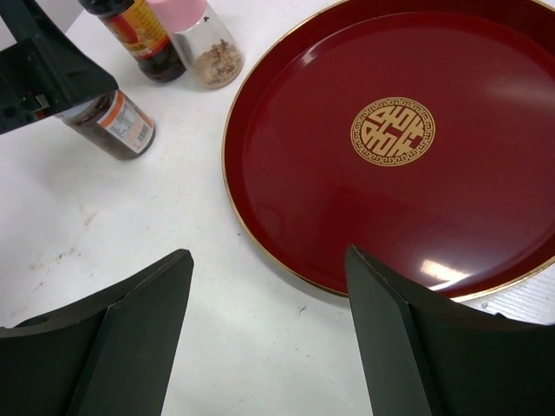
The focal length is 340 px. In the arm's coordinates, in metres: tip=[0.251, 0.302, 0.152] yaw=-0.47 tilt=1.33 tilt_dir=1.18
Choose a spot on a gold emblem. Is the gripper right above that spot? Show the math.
Gold emblem: at (394, 129)
Spot straight below the gripper: (327, 305)
Error right in the picture ≈ 0.072 m
Error up in the picture ≈ 0.143 m
Picture right, in the arm's axes = (cos(yaw), sin(yaw)) = (cos(-0.47), sin(-0.47)) = (0.892, -0.453)
Picture up, in the arm's axes = (-sin(yaw), cos(yaw)) = (0.453, 0.892)
Move = error right × picture right + error up × picture up = 0.072 × (0.892, -0.453) + 0.143 × (0.453, 0.892) = (0.129, 0.095) m
Goal = tip + move = (0.251, 0.302) + (0.129, 0.095) = (0.380, 0.397) m
Distance to move = √(0.129² + 0.095²) = 0.160 m
Lined up (within 0.02 m)? 0.160 ≥ 0.02, so no
